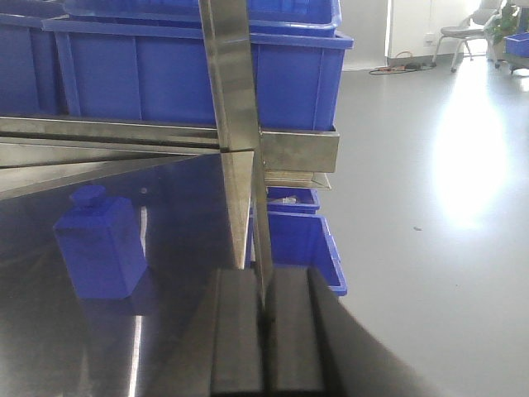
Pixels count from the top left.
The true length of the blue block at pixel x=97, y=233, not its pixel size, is 91 millimeters.
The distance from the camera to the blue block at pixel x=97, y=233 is 312 millimeters.
